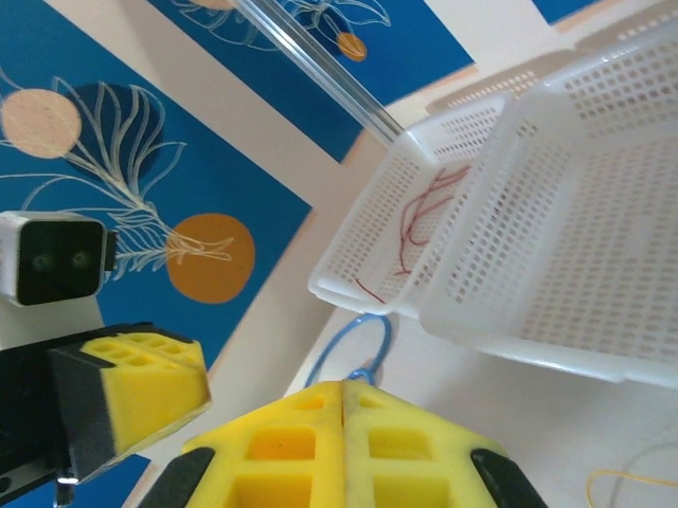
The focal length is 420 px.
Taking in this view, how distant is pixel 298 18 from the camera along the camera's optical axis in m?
0.746

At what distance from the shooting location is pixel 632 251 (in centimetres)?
39.1

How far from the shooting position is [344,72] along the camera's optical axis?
808 mm

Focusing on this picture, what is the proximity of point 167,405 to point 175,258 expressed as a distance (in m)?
0.589

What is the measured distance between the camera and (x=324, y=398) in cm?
8.2

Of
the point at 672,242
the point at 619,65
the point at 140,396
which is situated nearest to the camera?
the point at 140,396

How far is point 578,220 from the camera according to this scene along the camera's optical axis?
46.2 centimetres

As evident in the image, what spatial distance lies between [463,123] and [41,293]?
0.598 m

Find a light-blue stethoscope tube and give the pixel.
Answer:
(387, 336)

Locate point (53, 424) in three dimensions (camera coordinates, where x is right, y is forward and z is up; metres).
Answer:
(-0.130, 0.189, -0.079)

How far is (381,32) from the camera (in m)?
0.671

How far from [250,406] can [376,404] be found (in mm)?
772

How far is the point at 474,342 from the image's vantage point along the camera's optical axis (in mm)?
349

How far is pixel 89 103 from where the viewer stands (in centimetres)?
65.2

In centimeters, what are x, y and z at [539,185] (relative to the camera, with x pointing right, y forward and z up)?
(24.2, 49.5, 8.2)

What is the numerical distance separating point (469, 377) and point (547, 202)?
0.226 m

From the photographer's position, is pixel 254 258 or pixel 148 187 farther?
pixel 254 258

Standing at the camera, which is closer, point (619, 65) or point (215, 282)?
point (619, 65)
